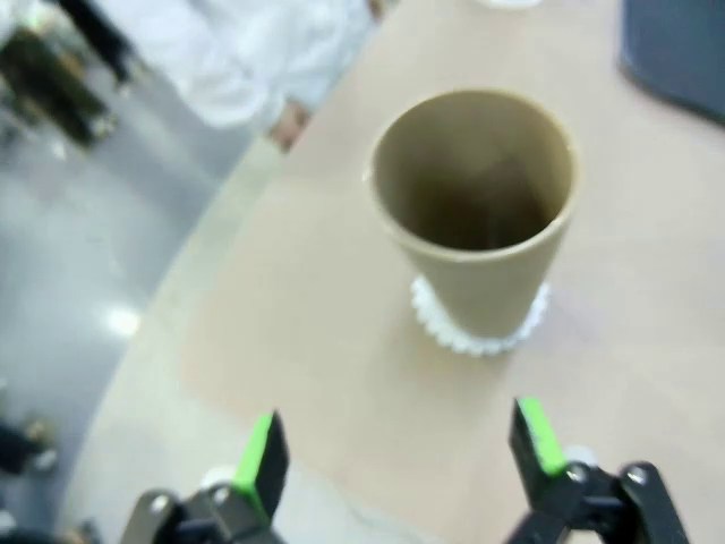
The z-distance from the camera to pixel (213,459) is 119 centimetres.
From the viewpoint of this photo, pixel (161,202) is 167 centimetres away.
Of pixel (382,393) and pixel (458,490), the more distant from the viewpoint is pixel (382,393).
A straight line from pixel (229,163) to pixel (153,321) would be 71 centimetres long.
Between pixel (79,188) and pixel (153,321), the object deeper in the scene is pixel (79,188).
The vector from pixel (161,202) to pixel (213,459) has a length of 112 centimetres.
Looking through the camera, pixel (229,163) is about 162 centimetres away.
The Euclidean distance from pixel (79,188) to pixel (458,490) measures 254 centimetres.
